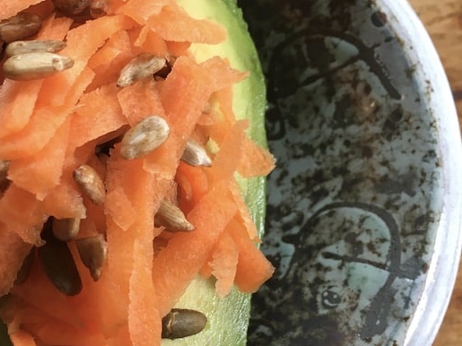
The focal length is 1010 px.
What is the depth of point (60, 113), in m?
0.169
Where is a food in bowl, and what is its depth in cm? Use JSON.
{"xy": [102, 185], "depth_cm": 17.2}
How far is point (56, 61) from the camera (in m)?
0.168
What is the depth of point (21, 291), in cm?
17.9
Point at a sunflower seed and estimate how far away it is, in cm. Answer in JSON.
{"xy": [35, 64], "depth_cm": 16.7}
